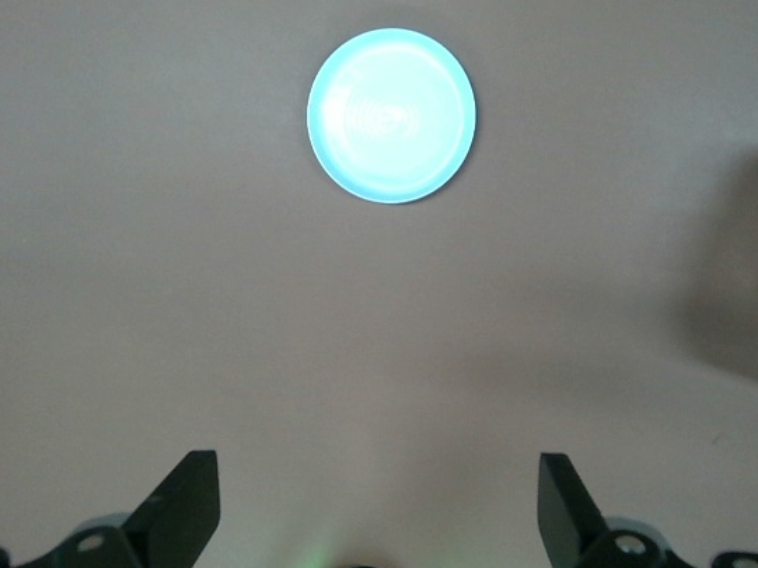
the light blue plate at 390,100 broader than 80 mm
Reply YES or NO. Answer: YES.
I'd like the distance from the camera to the light blue plate at 390,100. Give it in millimetres. Answer: 598
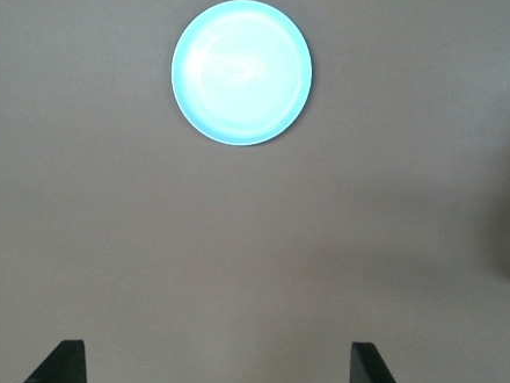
I'd like the distance from the camera to the light blue plate at 240,59. Give it in millimetres. Answer: 594
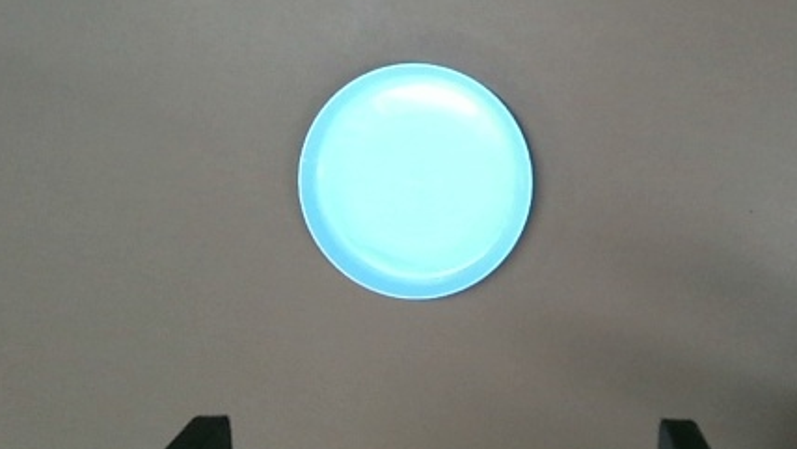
I'd like the distance from the camera to the light blue plate at 416,174. Give it in millimetres. Answer: 577
